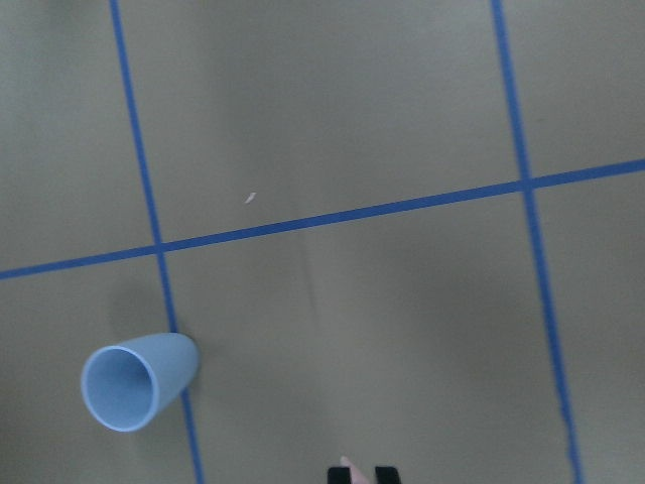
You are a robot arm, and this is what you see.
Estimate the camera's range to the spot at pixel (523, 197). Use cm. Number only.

43.7

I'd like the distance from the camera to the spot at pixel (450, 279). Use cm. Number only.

45.6

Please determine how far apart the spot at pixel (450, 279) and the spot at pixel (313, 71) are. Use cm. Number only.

25.2

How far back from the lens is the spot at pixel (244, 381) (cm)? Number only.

51.3

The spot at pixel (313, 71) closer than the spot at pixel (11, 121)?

Yes.

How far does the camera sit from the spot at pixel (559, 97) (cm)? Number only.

42.5

